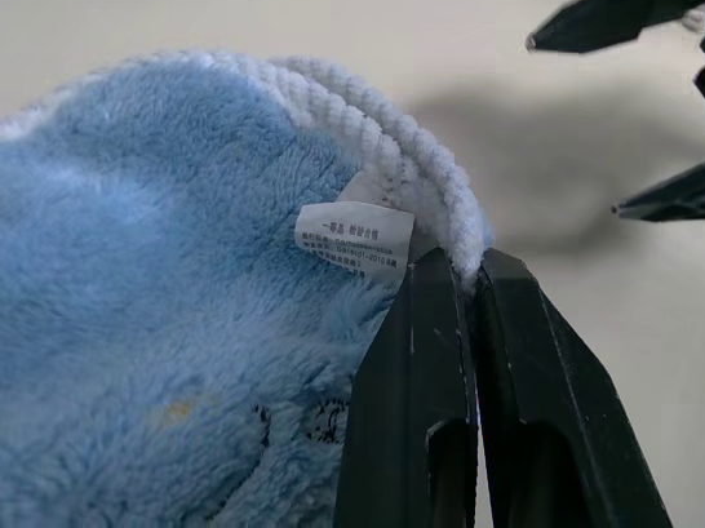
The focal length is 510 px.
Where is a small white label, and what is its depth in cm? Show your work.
Pixel: (355, 236)
Opposite edges: (345, 268), (361, 201)
Size in the image = √((361 - 345)² + (268 - 201)²) = 69 px
Actual size ≈ 1.5 cm
Distance = focal length · actual size / size in the image = 510 · 1.5 / 69 = 11.1 cm
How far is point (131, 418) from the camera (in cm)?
8.4
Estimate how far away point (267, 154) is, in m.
0.121
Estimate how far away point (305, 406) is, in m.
0.087
